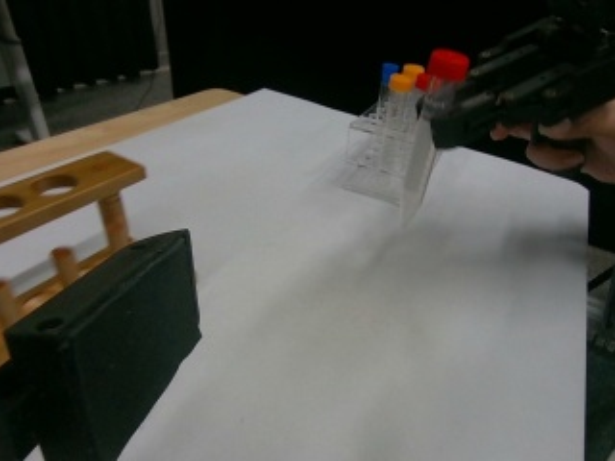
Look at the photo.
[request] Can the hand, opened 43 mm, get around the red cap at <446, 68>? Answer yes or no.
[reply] yes
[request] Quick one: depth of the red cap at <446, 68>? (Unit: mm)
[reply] 246
